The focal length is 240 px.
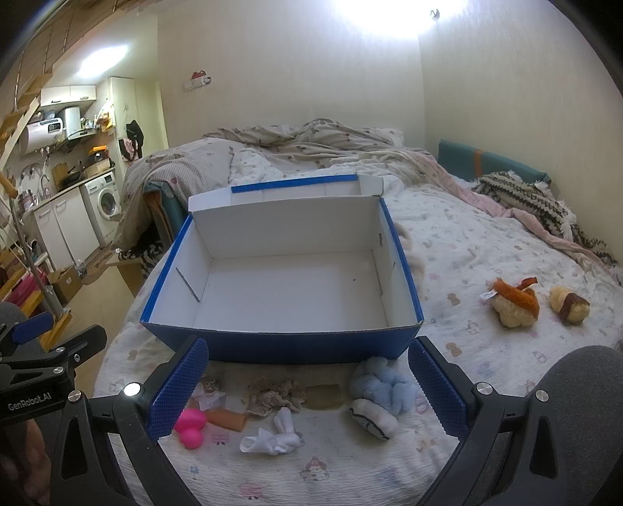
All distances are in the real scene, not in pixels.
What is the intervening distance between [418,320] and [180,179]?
29.31 inches

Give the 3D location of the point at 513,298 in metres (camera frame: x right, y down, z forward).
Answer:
(0.335, 0.047, 0.288)

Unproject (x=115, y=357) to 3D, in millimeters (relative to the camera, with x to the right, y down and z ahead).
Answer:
(-348, 157, 300)

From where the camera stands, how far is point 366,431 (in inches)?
8.82

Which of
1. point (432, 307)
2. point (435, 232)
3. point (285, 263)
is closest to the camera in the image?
point (432, 307)

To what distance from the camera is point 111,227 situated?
2.19m

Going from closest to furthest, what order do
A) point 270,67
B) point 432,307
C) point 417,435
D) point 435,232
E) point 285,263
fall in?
point 417,435 → point 432,307 → point 285,263 → point 435,232 → point 270,67

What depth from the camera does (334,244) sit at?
1.463 ft

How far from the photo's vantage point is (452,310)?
359 millimetres

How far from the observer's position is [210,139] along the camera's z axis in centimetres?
116.4

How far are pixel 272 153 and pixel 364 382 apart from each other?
1.57 metres

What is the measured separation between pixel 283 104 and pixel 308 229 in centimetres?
157.0

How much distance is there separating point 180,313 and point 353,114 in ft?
5.93

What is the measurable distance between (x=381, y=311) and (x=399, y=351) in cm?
9.3

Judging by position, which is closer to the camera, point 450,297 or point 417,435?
point 417,435

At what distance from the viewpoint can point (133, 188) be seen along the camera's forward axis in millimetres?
705

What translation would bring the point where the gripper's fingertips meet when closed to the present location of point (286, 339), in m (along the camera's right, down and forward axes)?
(-0.025, 0.035, 0.110)

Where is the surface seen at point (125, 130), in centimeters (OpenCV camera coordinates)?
(-253.0, -191.5, 212.3)

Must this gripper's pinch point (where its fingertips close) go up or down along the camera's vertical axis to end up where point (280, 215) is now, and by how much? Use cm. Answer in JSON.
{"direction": "up", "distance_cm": 13.0}

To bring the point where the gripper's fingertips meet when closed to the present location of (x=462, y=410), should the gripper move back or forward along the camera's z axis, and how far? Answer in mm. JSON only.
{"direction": "back", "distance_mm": 74}

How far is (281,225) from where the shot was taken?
16.34 inches

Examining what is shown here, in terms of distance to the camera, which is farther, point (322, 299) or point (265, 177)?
point (265, 177)

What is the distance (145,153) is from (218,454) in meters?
3.92

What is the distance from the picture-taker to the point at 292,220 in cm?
40.7

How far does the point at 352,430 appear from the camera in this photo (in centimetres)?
22.9

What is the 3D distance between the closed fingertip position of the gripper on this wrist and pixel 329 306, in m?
0.26

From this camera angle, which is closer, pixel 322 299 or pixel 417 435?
pixel 417 435
